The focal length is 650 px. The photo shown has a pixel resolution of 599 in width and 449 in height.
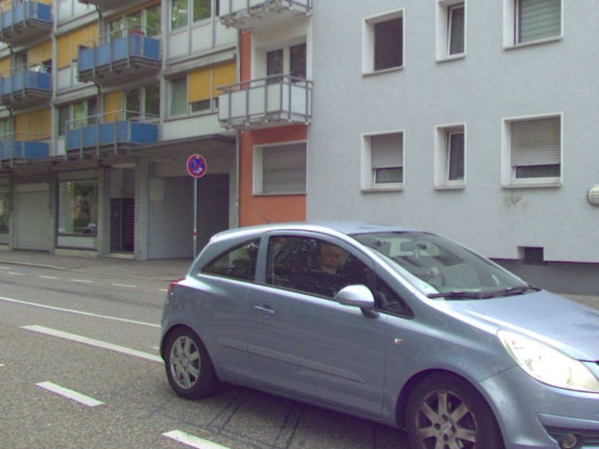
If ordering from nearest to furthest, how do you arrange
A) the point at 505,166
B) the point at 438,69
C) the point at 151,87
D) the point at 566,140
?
the point at 566,140 < the point at 505,166 < the point at 438,69 < the point at 151,87

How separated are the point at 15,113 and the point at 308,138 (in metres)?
18.7

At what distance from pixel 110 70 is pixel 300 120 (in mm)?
8858

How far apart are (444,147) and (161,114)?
36.7 feet

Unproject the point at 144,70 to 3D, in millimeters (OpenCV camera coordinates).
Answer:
(-5186, -5096, 22589)

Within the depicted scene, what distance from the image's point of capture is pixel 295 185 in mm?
17605

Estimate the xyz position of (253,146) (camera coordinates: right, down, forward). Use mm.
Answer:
(-1241, -2126, 18422)

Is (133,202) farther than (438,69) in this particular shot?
Yes

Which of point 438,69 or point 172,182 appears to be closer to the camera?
point 438,69

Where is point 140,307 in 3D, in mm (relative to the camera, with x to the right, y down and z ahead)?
(-2572, 1323, 11040)

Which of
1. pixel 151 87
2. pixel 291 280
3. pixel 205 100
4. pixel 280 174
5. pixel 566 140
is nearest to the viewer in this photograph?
pixel 291 280

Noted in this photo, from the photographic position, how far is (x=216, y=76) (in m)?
20.1

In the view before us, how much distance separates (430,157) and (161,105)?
11081 millimetres

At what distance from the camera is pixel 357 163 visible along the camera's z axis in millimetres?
15621

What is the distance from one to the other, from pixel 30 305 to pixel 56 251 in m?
17.1

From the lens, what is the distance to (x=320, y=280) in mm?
4700

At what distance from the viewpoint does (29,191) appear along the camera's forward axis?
96.9 ft

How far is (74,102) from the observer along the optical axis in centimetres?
2671

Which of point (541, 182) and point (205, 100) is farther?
point (205, 100)

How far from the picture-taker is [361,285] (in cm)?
492

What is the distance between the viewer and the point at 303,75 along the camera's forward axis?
17.8 m

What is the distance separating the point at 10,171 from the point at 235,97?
1759cm

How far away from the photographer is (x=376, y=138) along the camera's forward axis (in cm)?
1555
